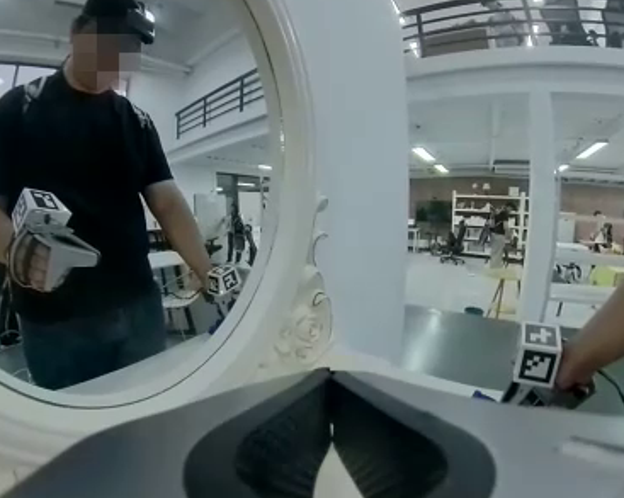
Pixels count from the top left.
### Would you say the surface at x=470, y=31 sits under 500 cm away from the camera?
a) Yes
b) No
a

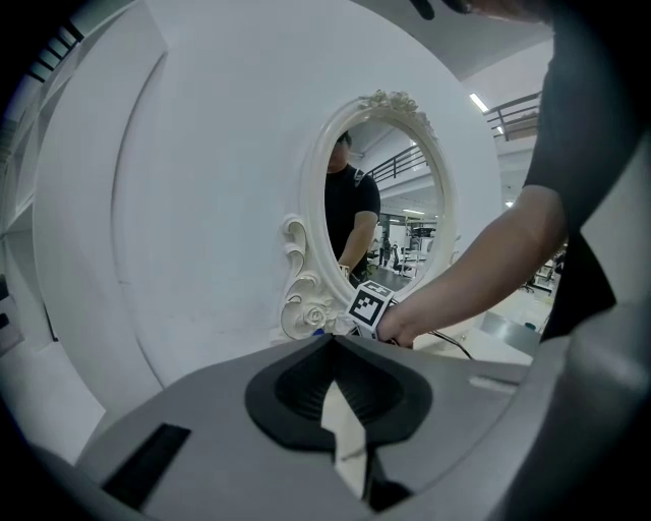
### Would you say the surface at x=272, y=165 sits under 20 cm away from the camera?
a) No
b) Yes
a

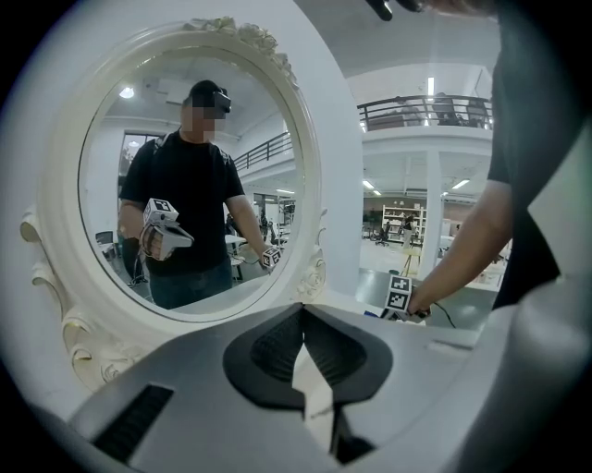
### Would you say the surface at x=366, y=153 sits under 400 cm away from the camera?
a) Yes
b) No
a

